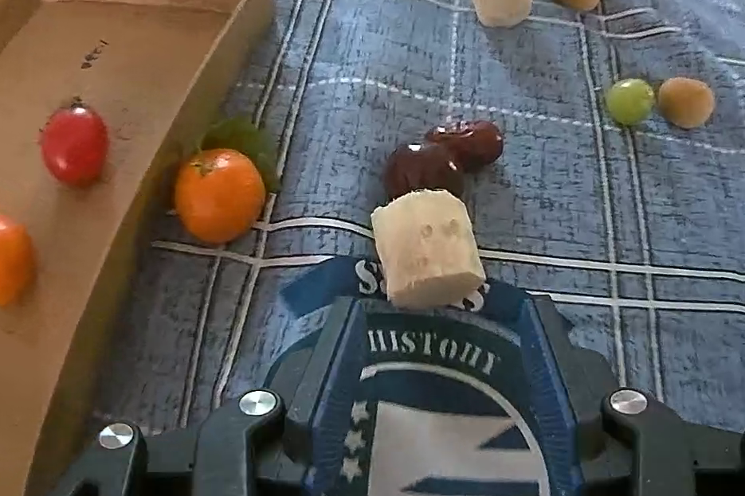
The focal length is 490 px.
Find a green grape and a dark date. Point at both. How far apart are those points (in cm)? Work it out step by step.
Green grape: at (632, 97), depth ≈ 21.4 cm
Dark date: at (472, 144), depth ≈ 19.1 cm
Offset across the image ≈ 8.0 cm
Depth offset = 21.4 - 19.1 = 2.3 cm
Distance = √(offset across the image² + depth offset²) = √(8.0² + 2.3²) = 8.3 cm
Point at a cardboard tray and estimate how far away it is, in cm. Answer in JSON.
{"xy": [140, 33], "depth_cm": 22.5}
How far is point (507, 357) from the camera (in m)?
0.16
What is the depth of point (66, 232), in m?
0.16
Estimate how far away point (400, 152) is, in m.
0.18
